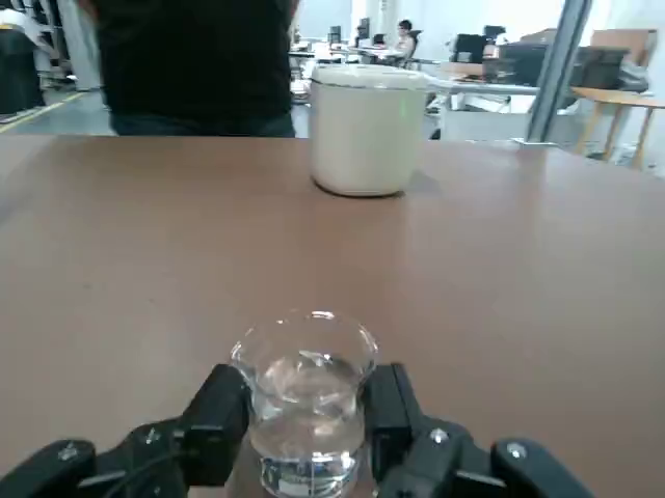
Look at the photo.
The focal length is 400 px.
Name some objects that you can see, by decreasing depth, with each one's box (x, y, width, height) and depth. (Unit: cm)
- black computer monitor: [328, 25, 14, 19]; 534.6 cm
- black computer monitor: [358, 18, 12, 21]; 534.1 cm
- white desk: [356, 47, 47, 11]; 533.6 cm
- black computer monitor: [451, 34, 36, 29]; 232.0 cm
- white desk: [428, 76, 111, 19]; 218.9 cm
- wooden stool: [573, 87, 92, 81]; 206.4 cm
- white canister: [310, 64, 117, 132]; 42.8 cm

